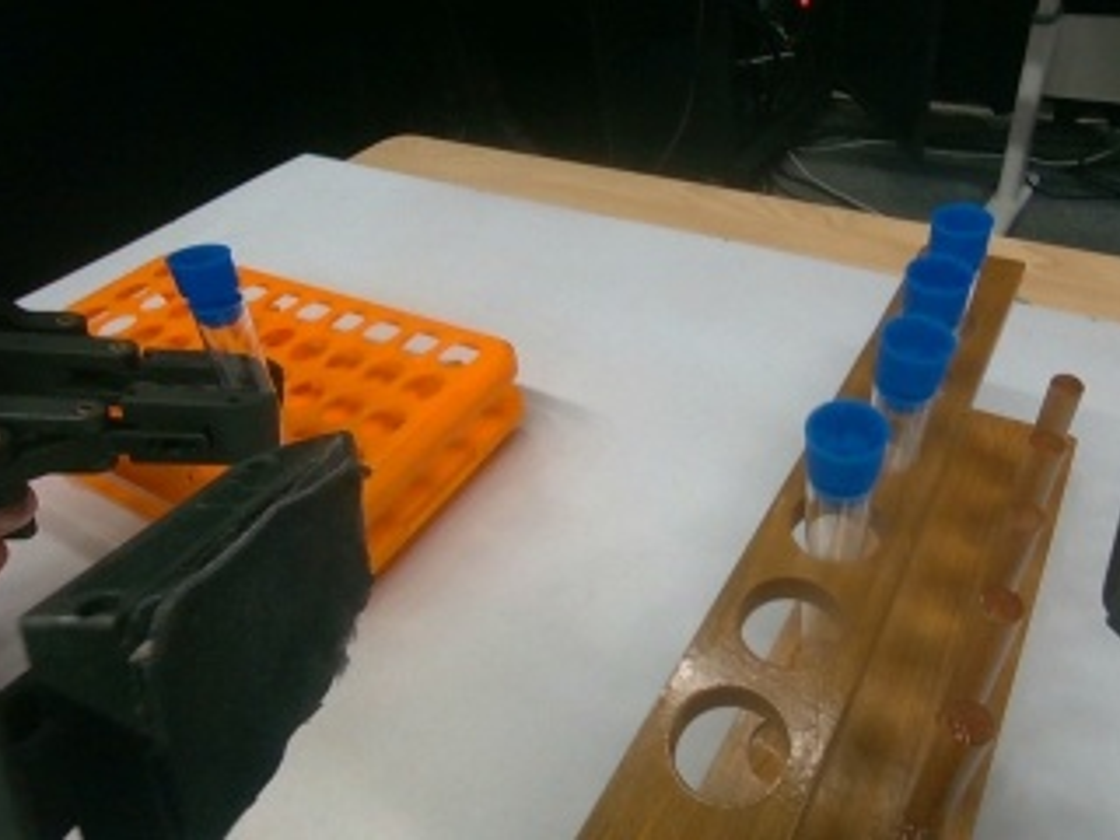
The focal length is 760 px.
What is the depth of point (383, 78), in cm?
143.4
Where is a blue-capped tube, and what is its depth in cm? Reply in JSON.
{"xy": [201, 267], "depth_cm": 20.1}
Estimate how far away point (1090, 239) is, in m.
1.54
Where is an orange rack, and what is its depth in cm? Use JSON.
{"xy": [397, 376], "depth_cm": 31.7}
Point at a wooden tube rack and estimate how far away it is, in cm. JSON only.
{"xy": [866, 771], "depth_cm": 20.8}
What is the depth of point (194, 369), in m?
0.23
